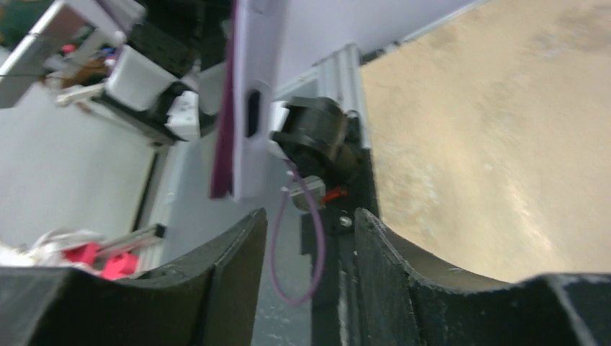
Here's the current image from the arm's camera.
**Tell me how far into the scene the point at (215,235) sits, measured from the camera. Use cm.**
I'd estimate 60.1 cm.

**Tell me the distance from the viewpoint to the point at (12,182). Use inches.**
75.7 in, roughly.

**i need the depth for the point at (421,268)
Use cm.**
Around 7.8 cm.

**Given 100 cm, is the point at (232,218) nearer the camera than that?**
Yes.

